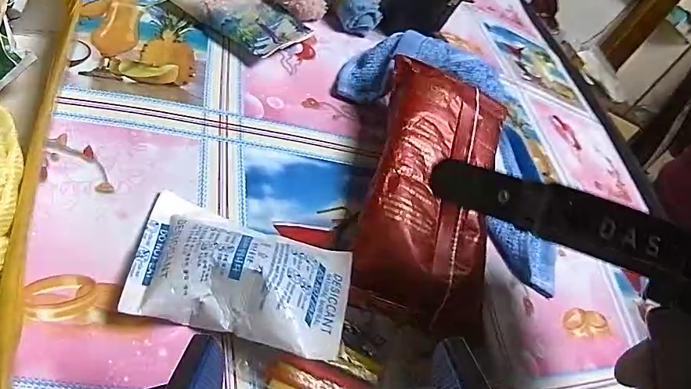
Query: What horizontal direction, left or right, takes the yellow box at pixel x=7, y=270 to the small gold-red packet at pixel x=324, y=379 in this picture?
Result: Right.
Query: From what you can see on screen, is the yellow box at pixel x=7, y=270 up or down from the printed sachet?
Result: Down.
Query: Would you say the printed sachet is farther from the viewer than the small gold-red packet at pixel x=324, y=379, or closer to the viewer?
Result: Farther.
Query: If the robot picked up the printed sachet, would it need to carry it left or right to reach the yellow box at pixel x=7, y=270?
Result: Left.
